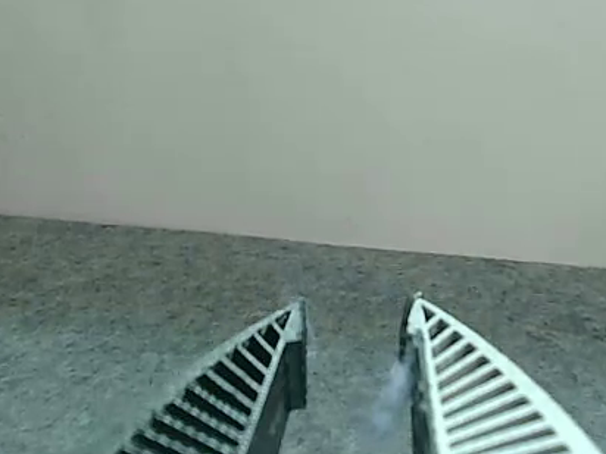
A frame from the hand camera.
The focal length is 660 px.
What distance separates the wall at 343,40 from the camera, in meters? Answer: 0.346 m
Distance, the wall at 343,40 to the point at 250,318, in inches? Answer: 6.0 in
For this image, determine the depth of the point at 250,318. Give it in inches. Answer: 13.1 in
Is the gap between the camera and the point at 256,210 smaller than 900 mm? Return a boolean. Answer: true
